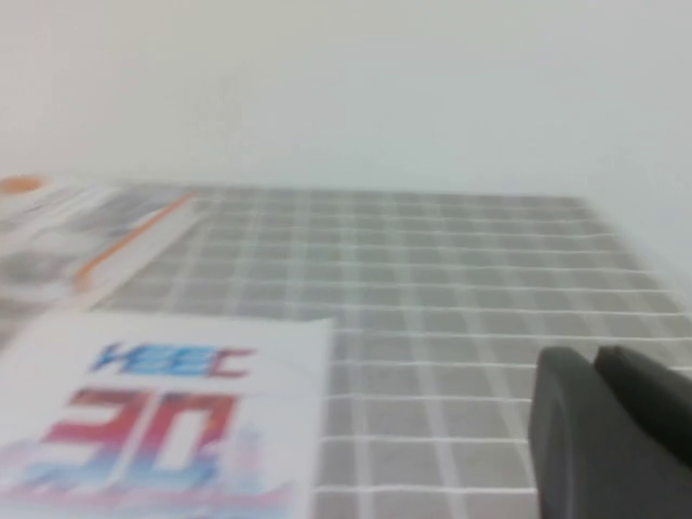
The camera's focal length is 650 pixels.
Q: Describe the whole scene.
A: A flat surface with a checked pattern stretches back to a plain pale wall. A printed sheet or booklet with large coloured lettering lies at the lower left, with some blurry white and orange items behind it. A dark gripper part shows at the lower right, and the picture is rather blurry.
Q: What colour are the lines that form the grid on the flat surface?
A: The grid lines are white or very pale grey.
Q: Compute the depth of the point at (420, 148) in camera coordinates. Answer in cm.
A: 73.0 centimetres.
Q: Tell me whether the HEEC catalogue at (163, 423) is closer to the camera than the point at (65, 311). (Y/N)
A: Y.
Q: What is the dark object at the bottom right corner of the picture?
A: It looks like part of the gripper that the camera is attached to.
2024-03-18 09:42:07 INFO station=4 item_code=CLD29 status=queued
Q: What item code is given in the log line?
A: The item code in the log line is CLD29.
